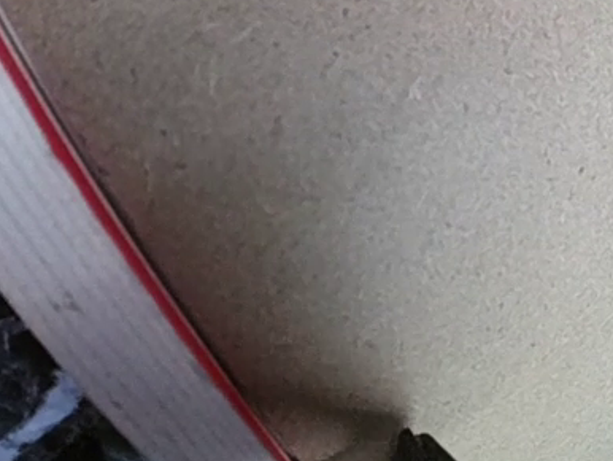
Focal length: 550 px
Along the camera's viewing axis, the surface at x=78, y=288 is 0.064 m out.
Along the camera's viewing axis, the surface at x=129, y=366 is 0.071 m out.
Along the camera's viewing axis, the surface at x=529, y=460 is 0.125 m out.
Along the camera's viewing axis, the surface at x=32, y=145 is 0.057 m out.
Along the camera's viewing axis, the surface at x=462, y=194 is 0.086 m out.
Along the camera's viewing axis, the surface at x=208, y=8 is 0.063 m out.
